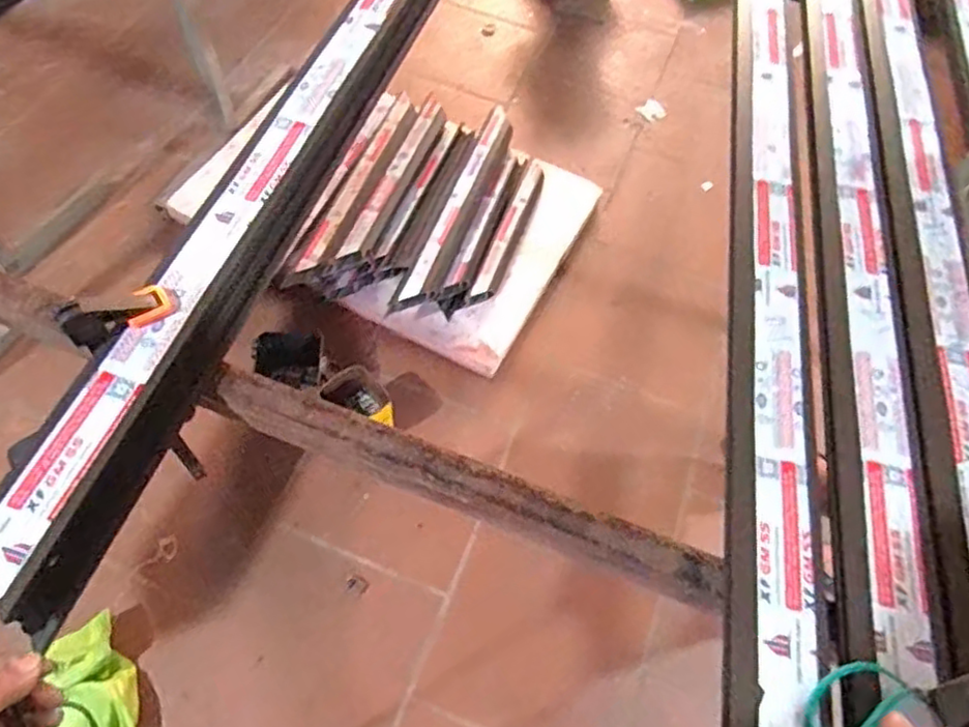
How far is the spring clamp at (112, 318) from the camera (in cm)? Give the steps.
Endpoints: (68, 339), (169, 289)
Real size ≈ 10.0 cm
Apparent size = sqrt((169 - 68)^2 + (339 - 289)^2) = 113 px
Focal length ≈ 690 px
Distance = focal length * real size / apparent size = 690 * 10.0 / 113 = 61.1 cm
